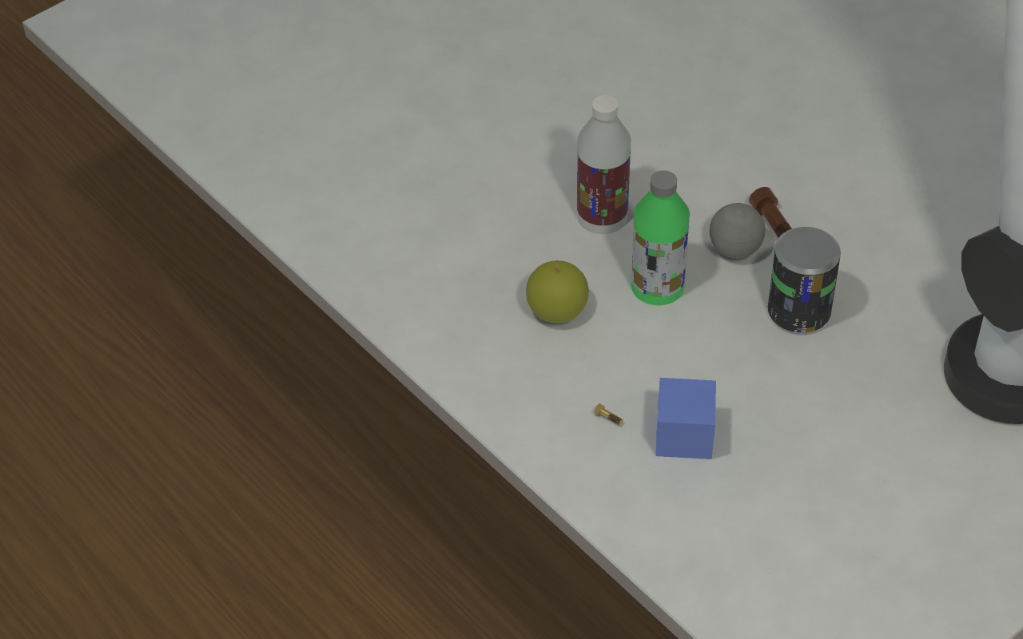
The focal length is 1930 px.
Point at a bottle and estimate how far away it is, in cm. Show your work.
Position in the image: (603, 169)
Opposite edges: (577, 164), (629, 164)
Span in pixels = 629 - 577 = 52 px
True span ≈ 6.1 cm
Distance = focal length · true span / span in pixels = 1930 · 6.1 / 52 = 226.4 cm
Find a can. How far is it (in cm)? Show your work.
Position in the image: (803, 279)
Opposite edges: (795, 332), (811, 226)
Span in pixels = √((811 - 795)² + (332 - 226)²) = 107 px
True span ≈ 12.6 cm
Distance = focal length · true span / span in pixels = 1930 · 12.6 / 107 = 227.3 cm
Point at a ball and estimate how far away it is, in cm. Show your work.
Position in the image: (737, 230)
Opposite edges: (737, 203), (737, 258)
Span in pixels = 258 - 203 = 55 px
True span ≈ 6.5 cm
Distance = focal length · true span / span in pixels = 1930 · 6.5 / 55 = 228.1 cm
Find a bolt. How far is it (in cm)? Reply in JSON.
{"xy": [607, 414], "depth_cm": 215.9}
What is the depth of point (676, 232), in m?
2.188
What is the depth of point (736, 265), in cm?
231.6
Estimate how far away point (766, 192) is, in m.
2.352
